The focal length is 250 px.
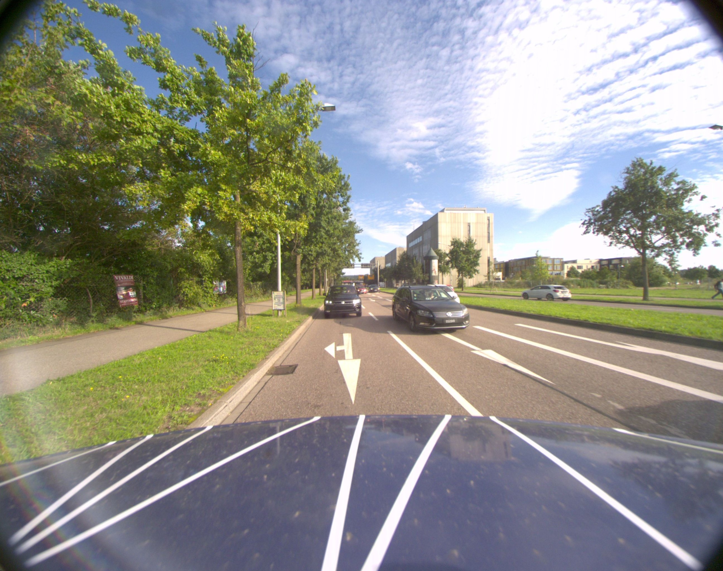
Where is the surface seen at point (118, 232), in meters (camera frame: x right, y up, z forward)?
(-7.78, 1.78, 8.10)

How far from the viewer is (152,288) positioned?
36.4 feet

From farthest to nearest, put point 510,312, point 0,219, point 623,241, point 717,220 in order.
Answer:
1. point 623,241
2. point 717,220
3. point 510,312
4. point 0,219

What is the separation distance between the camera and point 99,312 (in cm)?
837

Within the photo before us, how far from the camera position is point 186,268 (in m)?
13.0

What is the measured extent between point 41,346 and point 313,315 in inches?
357

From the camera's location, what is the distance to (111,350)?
6.42 meters

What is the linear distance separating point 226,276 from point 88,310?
29.8ft

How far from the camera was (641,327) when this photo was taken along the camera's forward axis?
7.40 m

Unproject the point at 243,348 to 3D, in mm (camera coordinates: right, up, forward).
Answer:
(-2989, -1500, 6344)

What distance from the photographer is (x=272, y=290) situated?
2953cm

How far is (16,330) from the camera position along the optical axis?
6340 mm

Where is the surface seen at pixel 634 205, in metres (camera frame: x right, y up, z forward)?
(19.01, 5.81, 17.73)

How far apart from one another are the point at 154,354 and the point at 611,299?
109ft

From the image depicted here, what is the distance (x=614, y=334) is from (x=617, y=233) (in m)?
21.3

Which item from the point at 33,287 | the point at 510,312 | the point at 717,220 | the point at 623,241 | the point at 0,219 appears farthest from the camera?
the point at 623,241

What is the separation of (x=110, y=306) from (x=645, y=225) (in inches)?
1200

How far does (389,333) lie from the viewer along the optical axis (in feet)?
29.2

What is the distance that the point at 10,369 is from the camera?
4.92m

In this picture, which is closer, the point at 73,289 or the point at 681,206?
the point at 73,289

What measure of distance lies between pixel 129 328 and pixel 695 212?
31.9 metres

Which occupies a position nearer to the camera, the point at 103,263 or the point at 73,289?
the point at 73,289

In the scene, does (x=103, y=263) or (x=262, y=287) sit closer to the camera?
(x=103, y=263)
